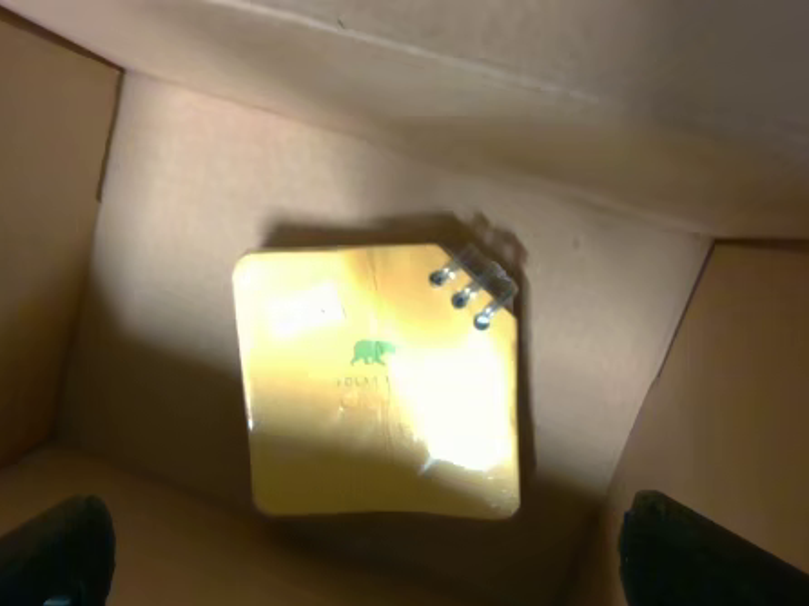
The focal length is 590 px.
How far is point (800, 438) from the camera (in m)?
0.11
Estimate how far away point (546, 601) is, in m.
0.19
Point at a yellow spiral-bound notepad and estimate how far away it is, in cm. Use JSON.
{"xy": [376, 365], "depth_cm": 17.1}
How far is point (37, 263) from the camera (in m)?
0.17
